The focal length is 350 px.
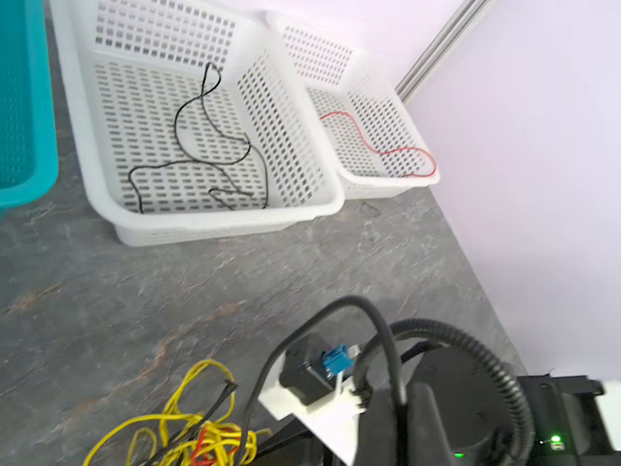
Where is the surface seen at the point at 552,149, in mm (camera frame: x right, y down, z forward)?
(491, -159, 626)

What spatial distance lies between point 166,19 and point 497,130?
63.7cm

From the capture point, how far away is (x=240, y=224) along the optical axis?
1.237 ft

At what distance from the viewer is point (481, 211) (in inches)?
30.06

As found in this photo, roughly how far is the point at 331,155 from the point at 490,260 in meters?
0.49

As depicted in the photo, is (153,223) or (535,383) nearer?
(535,383)

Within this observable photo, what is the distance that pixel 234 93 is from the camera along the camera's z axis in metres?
0.62

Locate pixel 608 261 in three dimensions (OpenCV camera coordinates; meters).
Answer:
(0.559, 0.053, 0.567)

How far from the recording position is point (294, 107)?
1.738ft

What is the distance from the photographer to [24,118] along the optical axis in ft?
1.15

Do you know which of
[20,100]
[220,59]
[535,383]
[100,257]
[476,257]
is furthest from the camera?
[476,257]

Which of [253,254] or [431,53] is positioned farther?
[431,53]

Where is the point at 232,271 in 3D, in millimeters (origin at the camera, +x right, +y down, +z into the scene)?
(-87, 42, 470)

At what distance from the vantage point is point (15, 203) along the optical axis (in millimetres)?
301

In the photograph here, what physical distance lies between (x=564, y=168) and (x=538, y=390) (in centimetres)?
54.3

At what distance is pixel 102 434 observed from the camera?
0.35 metres

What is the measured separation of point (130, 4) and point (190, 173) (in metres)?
0.22

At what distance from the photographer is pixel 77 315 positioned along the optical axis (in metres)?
0.38

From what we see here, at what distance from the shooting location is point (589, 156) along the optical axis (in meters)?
0.57

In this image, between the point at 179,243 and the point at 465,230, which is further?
the point at 465,230

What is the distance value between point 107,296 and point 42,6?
0.869ft

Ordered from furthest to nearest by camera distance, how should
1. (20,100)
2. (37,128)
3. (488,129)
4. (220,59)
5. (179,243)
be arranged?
1. (488,129)
2. (220,59)
3. (179,243)
4. (20,100)
5. (37,128)

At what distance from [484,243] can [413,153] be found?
278 millimetres
